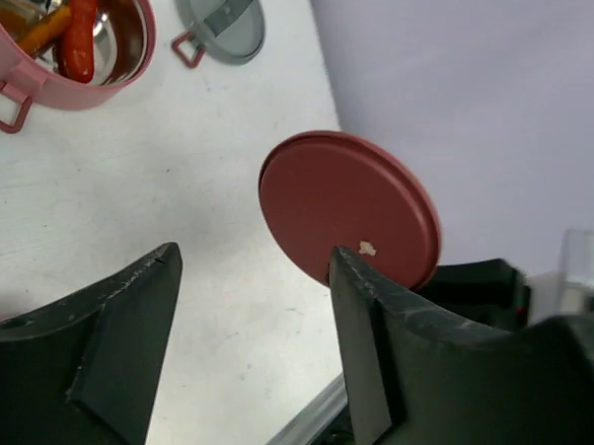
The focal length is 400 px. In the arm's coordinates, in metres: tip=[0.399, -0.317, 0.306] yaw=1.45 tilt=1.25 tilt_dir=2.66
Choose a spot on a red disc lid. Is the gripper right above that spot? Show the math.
Red disc lid: pixel (332, 190)
Spot straight below the gripper: (24, 275)
Offset right in the picture ≈ 0.114 m
Offset up in the picture ≈ 0.054 m
Picture right, in the arm's axes = (cos(yaw), sin(yaw)) = (cos(1.45), sin(1.45)) = (0.121, 0.993)
Picture up, in the arm's axes = (-sin(yaw), cos(yaw)) = (-0.993, 0.121)
Move = offset right * picture right + offset up * picture up = 0.114 * (0.121, 0.993) + 0.054 * (-0.993, 0.121) = (-0.040, 0.120) m
Goal = tip + move = (0.399, -0.317) + (-0.040, 0.120) = (0.359, -0.197) m
Length of the move = sqrt((-0.040)^2 + 0.120^2) = 0.126 m
Lined up (within 0.02 m)? 0.126 >= 0.02, so no
